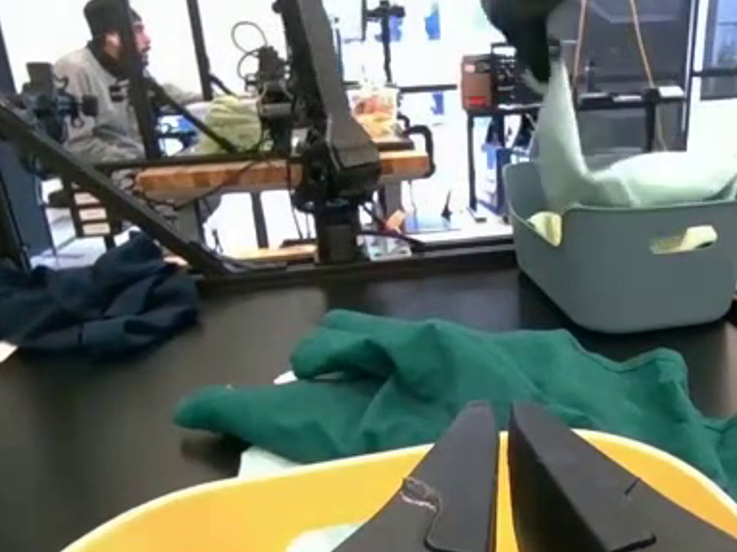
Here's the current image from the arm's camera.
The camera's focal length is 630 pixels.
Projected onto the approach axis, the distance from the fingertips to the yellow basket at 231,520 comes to 0.08 m.
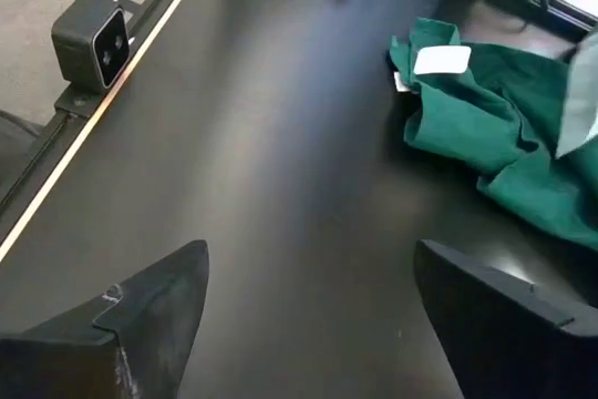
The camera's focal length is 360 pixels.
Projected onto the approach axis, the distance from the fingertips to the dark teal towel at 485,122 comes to 0.24 m.
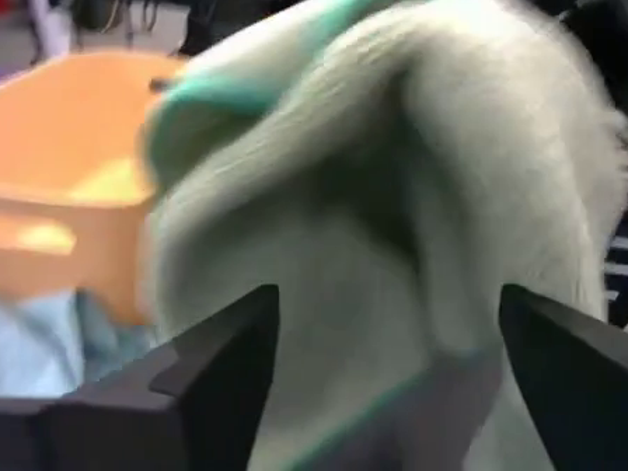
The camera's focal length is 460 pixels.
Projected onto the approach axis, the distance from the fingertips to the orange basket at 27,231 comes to 0.15 m.
